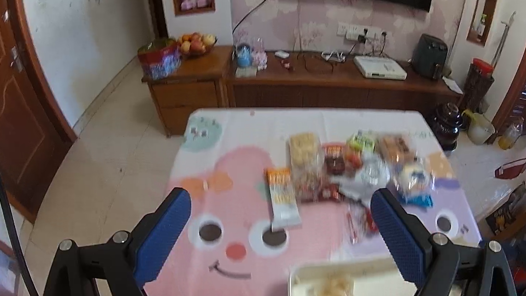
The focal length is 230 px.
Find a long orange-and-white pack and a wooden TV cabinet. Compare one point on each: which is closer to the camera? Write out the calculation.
Long orange-and-white pack: at (281, 198), depth ≈ 38.7 cm
Wooden TV cabinet: at (316, 85), depth ≈ 129.6 cm
Comparison: 38.7 < 129.6
Closer: long orange-and-white pack
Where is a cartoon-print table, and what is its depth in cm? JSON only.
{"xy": [214, 165], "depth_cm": 45.9}
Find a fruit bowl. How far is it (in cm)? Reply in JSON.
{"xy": [200, 46], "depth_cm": 119.8}
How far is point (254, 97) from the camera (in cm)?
137.3
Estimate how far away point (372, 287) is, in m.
0.269
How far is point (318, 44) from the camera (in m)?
1.529
